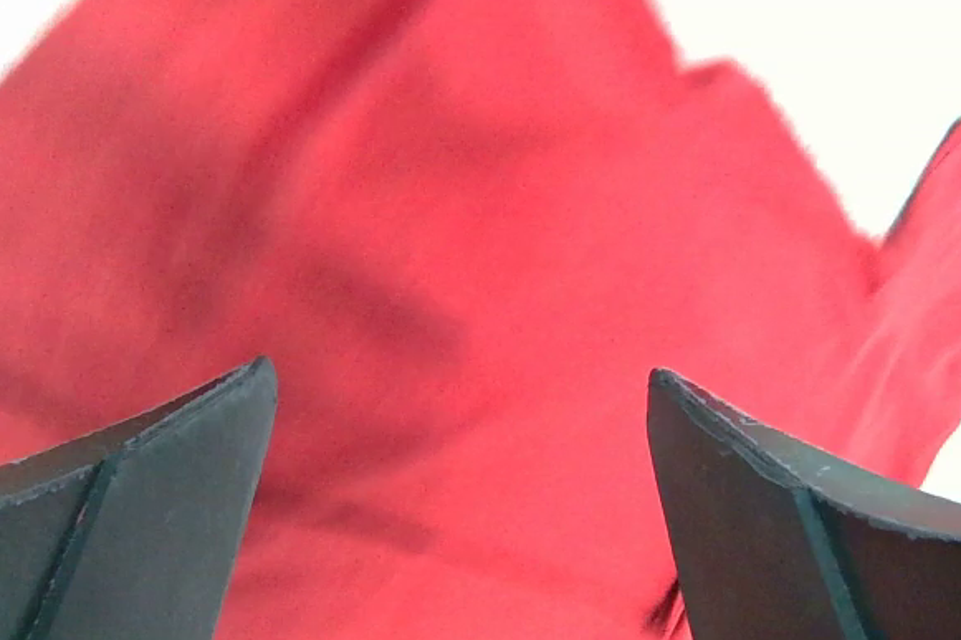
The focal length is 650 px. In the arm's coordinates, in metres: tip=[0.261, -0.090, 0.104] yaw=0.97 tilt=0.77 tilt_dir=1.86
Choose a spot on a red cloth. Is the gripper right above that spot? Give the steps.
Red cloth: at (396, 149)
Spot straight below the gripper: (335, 286)
Error right in the image: about 0.023 m
Error up in the image: about 0.045 m
Image right, in the arm's axes = (cos(yaw), sin(yaw)) = (cos(0.97), sin(0.97)) = (0.565, 0.825)
Image up, in the arm's axes = (-sin(yaw), cos(yaw)) = (-0.825, 0.565)
Move = error right * image right + error up * image up = 0.023 * (0.565, 0.825) + 0.045 * (-0.825, 0.565) = (-0.024, 0.044) m
Goal = tip + move = (0.261, -0.090) + (-0.024, 0.044) = (0.237, -0.046) m
Distance to move = sqrt((-0.024)^2 + 0.044^2) = 0.050 m
Lined up (within 0.02 m)? 0.050 >= 0.02, so no
